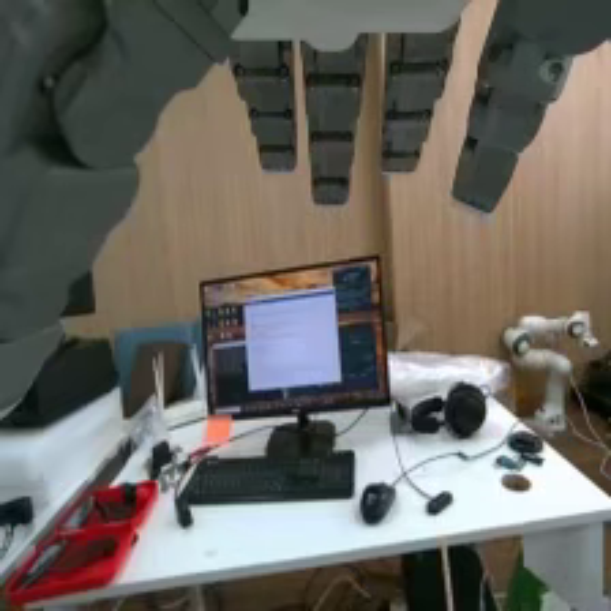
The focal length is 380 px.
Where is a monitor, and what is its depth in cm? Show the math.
Location: (293, 342)
Endpoints: (208, 362), (382, 345)
Apparent span = √((382 − 208)² + (362 − 345)²) = 175 px
Real span ≈ 50.6 cm
Distance from the camera = focal length × real span / apparent span = 380 × 50.6 / 175 = 109.9 cm
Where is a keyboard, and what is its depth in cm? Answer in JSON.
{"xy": [271, 478], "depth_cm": 93.6}
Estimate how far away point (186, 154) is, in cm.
262.3
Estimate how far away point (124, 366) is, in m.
2.531
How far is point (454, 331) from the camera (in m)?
2.526
